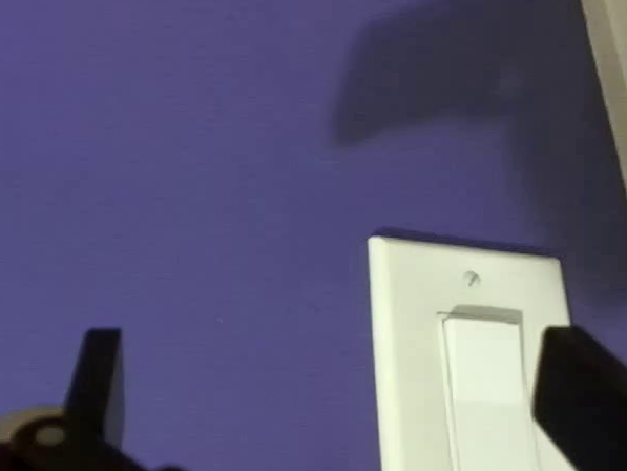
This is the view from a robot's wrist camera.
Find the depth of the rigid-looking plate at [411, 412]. About 27 cm.
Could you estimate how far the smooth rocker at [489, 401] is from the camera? The camera is 29 cm from the smooth rocker at [489, 401].
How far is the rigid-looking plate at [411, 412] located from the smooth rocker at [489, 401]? My estimate is 3 cm.
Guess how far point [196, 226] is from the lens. Depth: 28 cm.
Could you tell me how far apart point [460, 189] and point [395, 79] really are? Around 5 cm.
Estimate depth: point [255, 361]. I'd estimate 27 cm.
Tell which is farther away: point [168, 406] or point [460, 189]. Point [460, 189] is farther.
